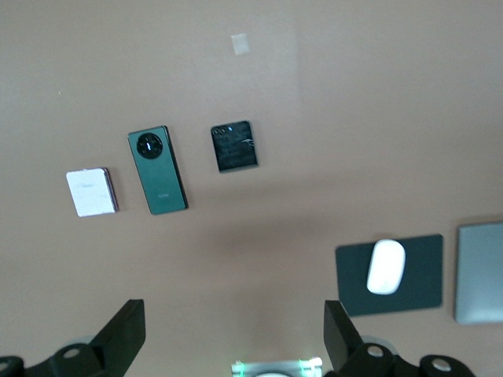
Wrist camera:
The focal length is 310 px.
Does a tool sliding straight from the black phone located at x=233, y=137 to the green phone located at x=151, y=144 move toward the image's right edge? no
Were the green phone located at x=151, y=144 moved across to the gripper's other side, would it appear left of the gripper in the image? no
